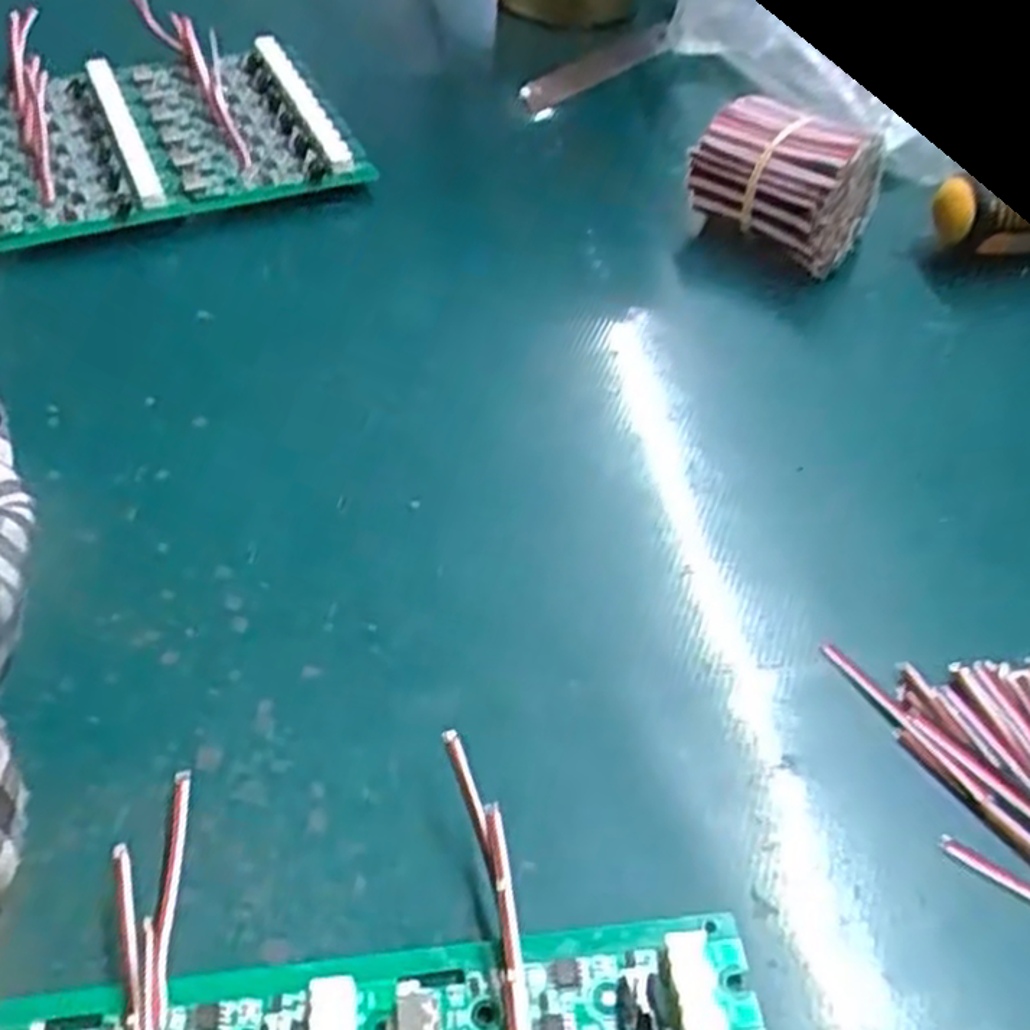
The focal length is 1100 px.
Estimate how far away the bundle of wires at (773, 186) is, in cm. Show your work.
Endpoints: (705, 130), (869, 220)
Real size ~ 5.8 cm
Apparent size = sqrt((869 - 705)**2 + (220 - 130)**2) = 187 px
Depth = focal length * real size / apparent size = 1100 * 5.8 / 187 = 34.1 cm
